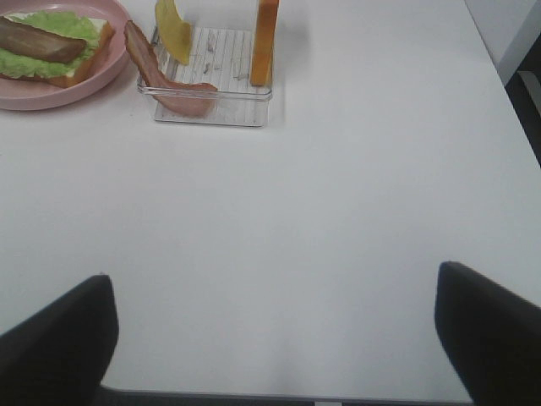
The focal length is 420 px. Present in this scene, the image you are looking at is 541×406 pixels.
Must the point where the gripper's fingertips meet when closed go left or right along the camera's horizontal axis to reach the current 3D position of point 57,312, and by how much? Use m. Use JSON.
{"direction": "left", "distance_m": 0.047}

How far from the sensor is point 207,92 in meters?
0.416

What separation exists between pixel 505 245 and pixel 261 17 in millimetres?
315

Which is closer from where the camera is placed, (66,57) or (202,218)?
(202,218)

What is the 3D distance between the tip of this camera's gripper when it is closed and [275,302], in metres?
0.231

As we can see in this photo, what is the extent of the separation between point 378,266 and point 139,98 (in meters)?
0.308

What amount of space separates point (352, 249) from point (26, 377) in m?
0.320

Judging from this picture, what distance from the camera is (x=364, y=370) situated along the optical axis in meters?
0.318

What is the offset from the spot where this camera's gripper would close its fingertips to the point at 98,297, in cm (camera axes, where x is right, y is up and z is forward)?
(-4.4, 0.3, -1.3)

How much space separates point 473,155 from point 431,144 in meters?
0.044

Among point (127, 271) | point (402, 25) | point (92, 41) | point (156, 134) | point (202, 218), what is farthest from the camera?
point (402, 25)

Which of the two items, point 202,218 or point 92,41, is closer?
point 202,218

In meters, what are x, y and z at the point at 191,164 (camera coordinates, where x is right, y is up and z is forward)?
(-0.078, 0.023, 0.420)

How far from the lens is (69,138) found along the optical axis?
430 millimetres

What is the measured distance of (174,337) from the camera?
32.3 cm

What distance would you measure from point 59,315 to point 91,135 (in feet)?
1.234

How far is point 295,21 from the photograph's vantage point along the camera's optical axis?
22.46 inches

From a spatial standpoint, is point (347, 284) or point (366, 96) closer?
point (347, 284)

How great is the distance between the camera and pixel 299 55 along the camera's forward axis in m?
0.530

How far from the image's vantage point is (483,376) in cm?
9.9

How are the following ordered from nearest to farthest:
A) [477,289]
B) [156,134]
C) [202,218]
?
[477,289] < [202,218] < [156,134]

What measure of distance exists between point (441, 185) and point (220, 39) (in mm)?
321

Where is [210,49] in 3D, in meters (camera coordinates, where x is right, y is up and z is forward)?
(-0.074, 0.171, 0.525)

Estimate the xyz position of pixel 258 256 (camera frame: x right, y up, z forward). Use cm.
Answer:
(-1.1, -6.0, 36.6)

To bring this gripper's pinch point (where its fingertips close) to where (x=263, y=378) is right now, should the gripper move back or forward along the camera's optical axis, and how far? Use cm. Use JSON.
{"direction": "forward", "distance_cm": 19.0}

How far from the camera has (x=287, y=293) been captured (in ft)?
1.143

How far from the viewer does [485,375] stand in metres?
0.098
